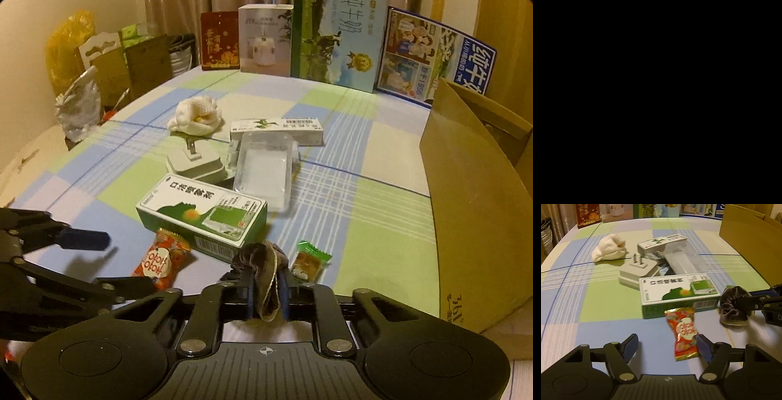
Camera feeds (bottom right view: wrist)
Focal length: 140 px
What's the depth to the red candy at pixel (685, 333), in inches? About 6.6 inches.
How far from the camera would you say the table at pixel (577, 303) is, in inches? That's 8.6 inches.
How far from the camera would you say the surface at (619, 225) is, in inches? Estimated at 18.4 inches.
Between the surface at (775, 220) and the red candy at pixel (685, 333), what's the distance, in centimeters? Best guess: 55.0 centimeters.
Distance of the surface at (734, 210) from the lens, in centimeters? That's 31.3 centimeters.
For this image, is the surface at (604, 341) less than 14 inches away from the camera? yep
